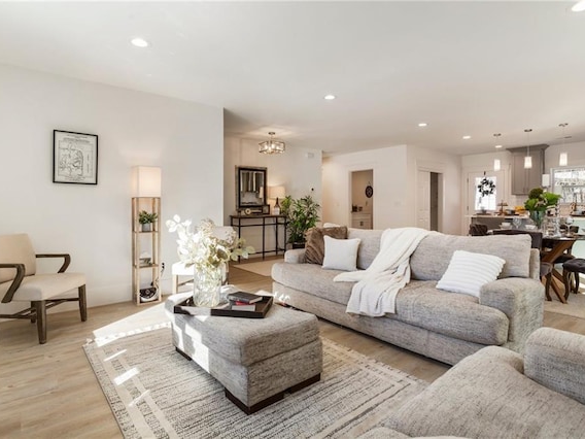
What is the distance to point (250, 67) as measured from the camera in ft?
11.0

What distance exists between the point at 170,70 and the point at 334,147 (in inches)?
201

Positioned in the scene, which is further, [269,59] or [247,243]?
[247,243]

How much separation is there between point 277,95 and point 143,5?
81.6 inches

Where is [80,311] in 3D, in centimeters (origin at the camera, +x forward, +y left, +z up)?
(329, 212, -92)

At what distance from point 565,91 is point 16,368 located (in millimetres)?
6202

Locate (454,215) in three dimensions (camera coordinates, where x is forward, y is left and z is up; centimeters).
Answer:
(913, -450, 10)

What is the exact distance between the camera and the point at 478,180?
29.3 ft

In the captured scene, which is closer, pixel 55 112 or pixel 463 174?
pixel 55 112

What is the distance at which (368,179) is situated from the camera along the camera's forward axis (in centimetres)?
1046

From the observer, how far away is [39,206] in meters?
3.49

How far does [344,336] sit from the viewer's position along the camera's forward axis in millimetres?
2896

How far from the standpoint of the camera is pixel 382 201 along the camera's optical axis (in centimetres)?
809

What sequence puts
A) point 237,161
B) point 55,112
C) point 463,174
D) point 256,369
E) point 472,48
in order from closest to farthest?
point 256,369 → point 472,48 → point 55,112 → point 237,161 → point 463,174

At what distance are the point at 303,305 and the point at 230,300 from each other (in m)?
1.32

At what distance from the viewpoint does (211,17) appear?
2.45 m

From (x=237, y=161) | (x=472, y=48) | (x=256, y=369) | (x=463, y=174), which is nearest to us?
(x=256, y=369)

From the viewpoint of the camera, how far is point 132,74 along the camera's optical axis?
352 centimetres

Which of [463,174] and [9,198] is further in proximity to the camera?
[463,174]

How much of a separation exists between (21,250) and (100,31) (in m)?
2.14

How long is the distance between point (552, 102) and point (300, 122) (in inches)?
141

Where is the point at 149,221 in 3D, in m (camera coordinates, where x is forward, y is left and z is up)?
(3.98, 1.73, -0.02)

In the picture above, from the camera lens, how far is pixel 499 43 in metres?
2.87
